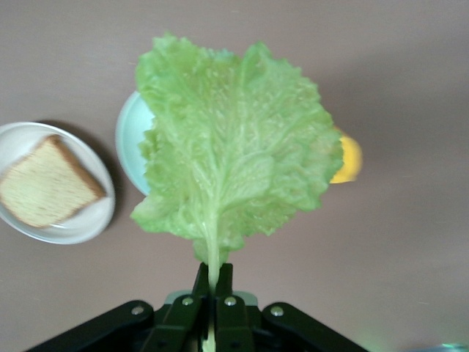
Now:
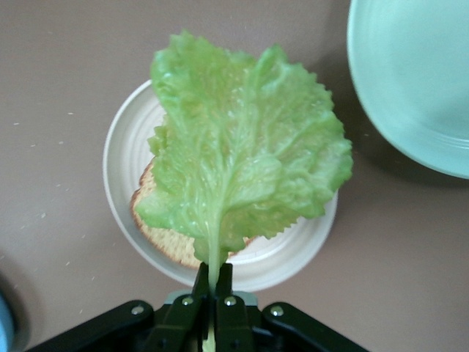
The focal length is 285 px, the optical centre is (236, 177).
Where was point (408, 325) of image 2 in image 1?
[158, 271]
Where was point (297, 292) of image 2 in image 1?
[103, 249]
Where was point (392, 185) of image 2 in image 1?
hidden
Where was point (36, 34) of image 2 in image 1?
out of view
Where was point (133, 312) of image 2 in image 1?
on the gripper
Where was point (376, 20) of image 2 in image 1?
[140, 129]
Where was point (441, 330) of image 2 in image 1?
[173, 275]
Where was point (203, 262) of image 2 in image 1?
on the gripper
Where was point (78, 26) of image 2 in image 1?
out of view
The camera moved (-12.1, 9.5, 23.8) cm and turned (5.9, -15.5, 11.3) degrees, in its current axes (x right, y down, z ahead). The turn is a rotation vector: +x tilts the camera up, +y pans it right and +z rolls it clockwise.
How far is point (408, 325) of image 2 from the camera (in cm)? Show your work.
In image 1: (158, 271)
Lens distortion: small
Without the rotation = (158, 271) rotated by (-5.9, 15.5, -11.3) degrees = (258, 308)
Disparity in x = 258 − 408 = -150 px
Pixels from centre = 258 − 236 = 22 px
Depth = (focal length × move right − pixels from centre × move ahead) ÷ disparity = (285 × (-12.1) − 22 × 23.8) ÷ (-150) = (-3448.5 − 523.6) ÷ (-150) = -3972.1 ÷ (-150) = 26.5 cm
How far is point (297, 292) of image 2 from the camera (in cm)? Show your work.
In image 1: (103, 249)
Lens distortion: small
Without the rotation = (103, 249) rotated by (-5.9, 15.5, -11.3) degrees = (203, 291)
Disparity in x = 203 − 297 = -94 px
Pixels from centre = 203 − 236 = -33 px
Depth = (focal length × move right − pixels from centre × move ahead) ÷ disparity = (285 × (-12.1) − (-33) × 23.8) ÷ (-94) = (-3448.5 − (-785.4)) ÷ (-94) = -2663.1 ÷ (-94) = 28.3 cm
